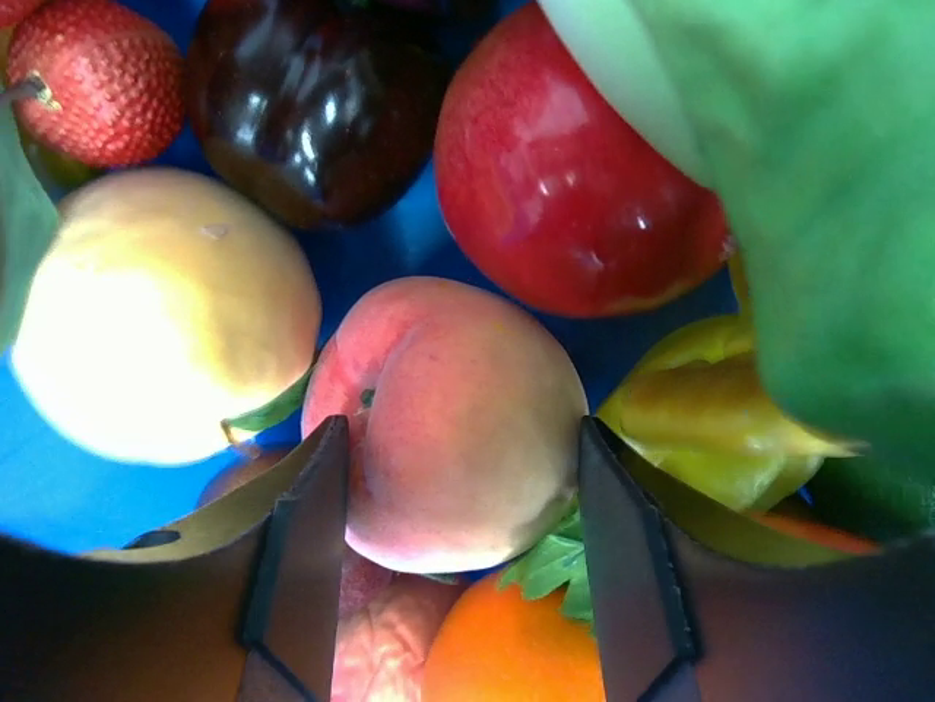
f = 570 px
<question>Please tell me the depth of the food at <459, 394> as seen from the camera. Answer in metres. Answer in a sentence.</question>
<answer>The z-distance from the camera to the food at <459, 394> is 0.125 metres.</answer>
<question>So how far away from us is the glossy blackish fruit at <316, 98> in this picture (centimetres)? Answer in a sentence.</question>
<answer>The z-distance from the camera to the glossy blackish fruit at <316, 98> is 12.6 centimetres.</answer>
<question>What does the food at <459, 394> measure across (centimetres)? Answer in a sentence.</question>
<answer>The food at <459, 394> is roughly 7.2 centimetres across.</answer>
